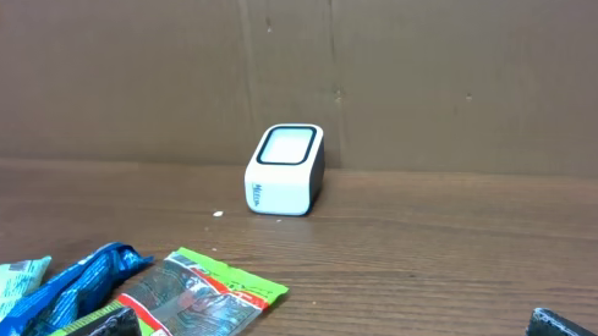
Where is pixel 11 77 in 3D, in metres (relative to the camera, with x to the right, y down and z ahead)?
(-0.566, -0.178, 0.833)

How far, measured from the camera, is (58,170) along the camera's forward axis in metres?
0.80

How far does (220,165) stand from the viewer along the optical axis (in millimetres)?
725

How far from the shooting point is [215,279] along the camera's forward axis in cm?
39.6

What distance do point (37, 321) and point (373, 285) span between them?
292mm

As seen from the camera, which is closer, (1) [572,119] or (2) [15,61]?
(1) [572,119]

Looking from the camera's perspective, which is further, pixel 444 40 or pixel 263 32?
pixel 263 32

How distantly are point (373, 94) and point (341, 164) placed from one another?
0.428 ft

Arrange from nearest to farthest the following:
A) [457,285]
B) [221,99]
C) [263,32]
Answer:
[457,285] < [263,32] < [221,99]

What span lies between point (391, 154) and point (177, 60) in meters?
0.40

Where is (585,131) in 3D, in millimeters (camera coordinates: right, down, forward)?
(406, -53, 530)

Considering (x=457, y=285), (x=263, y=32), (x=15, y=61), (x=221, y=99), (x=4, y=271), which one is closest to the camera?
(x=457, y=285)

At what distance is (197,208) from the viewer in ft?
1.89

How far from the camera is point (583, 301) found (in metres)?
0.32

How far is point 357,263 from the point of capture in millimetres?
416

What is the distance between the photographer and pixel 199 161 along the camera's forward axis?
2.506 ft

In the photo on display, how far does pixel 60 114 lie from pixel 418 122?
27.41 inches

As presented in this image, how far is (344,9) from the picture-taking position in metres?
0.58

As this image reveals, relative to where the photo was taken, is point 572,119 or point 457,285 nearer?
point 457,285

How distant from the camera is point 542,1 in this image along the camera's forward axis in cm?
49.6

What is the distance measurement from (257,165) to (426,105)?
270mm

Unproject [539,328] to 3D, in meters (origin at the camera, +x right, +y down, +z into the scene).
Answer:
(0.054, 0.036, 0.083)

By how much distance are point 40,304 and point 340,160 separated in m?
0.45
